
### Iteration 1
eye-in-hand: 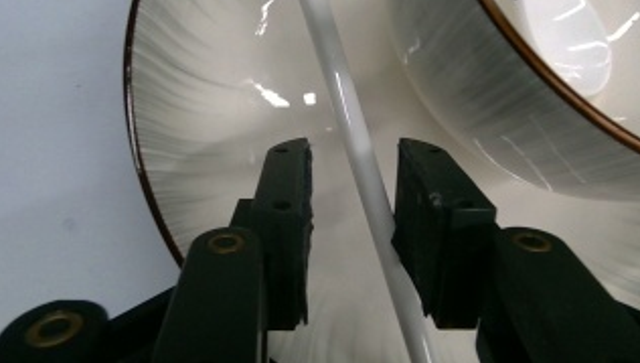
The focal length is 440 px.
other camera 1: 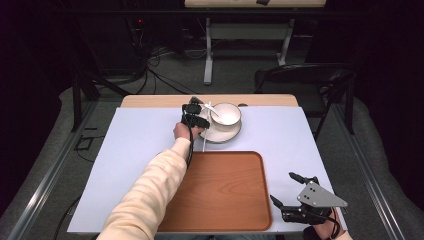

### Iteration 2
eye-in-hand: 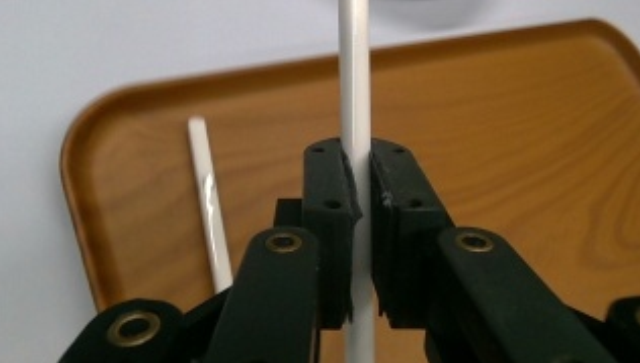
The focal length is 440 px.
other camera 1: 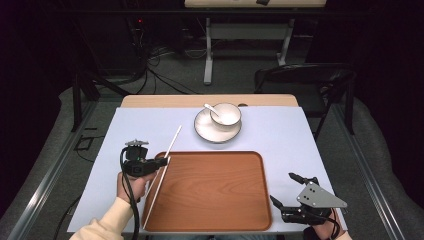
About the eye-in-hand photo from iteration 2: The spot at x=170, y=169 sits 0.167 m from the camera.
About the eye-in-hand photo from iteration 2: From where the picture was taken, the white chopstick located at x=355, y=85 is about 0.100 m away.
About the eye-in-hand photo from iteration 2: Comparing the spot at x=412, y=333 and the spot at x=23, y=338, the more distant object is the spot at x=412, y=333.
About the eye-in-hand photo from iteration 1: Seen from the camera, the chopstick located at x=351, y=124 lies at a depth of 0.100 m.
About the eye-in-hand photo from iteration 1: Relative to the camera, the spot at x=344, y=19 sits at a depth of 0.142 m.
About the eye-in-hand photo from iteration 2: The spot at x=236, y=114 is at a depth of 0.186 m.
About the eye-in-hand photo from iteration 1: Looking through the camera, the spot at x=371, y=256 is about 0.124 m away.
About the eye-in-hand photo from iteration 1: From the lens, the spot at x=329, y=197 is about 0.125 m away.
